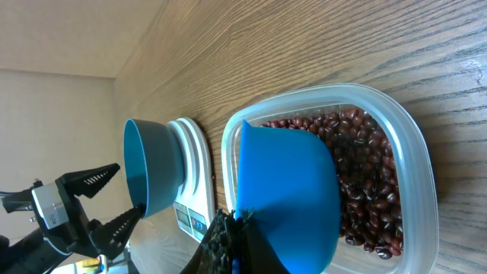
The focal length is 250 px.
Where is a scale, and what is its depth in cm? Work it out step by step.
Position in the image: (195, 202)
Opposite edges: (186, 118), (197, 240)
Size in the image = √((197 − 186)² + (240 − 118)²) = 122 px
True size ≈ 21.6 cm
Distance = focal length × true size / size in the image = 250 × 21.6 / 122 = 44.3 cm
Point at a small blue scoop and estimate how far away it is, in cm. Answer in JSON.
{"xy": [288, 183], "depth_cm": 11.3}
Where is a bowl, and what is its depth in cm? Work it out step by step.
Position in the image: (153, 156)
Opposite edges: (149, 121), (158, 210)
Size in the image = √((158 − 149)² + (210 − 121)²) = 89 px
True size ≈ 13.6 cm
Distance = focal length × true size / size in the image = 250 × 13.6 / 89 = 38.2 cm
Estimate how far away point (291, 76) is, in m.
0.250
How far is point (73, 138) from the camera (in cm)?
103.0
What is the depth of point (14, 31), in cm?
60.6
